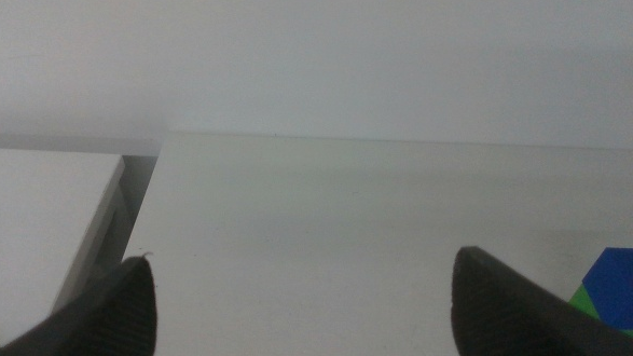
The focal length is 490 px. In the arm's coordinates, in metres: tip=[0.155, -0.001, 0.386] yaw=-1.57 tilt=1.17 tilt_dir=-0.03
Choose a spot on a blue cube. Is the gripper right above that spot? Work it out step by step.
Blue cube: pixel (615, 285)
Where the gripper would land: below the picture
Gap right in the picture ≈ 0.283 m
Gap up in the picture ≈ 0.156 m
Picture right, in the arm's axes = (cos(yaw), sin(yaw)) = (cos(-1.57), sin(-1.57)) = (0.001, -1.000)
Picture up, in the arm's axes = (-sin(yaw), cos(yaw)) = (1.000, 0.001)
Move = gap right × picture right + gap up × picture up = 0.283 × (0.001, -1.000) + 0.156 × (1.000, 0.001) = (0.156, -0.283) m
Goal = tip + move = (0.155, -0.001) + (0.156, -0.283) = (0.311, -0.284) m
Length of the move = √(0.156² + (-0.283)²) = 0.323 m
Lined up (within 0.02 m)? 0.323 ≥ 0.02, so no
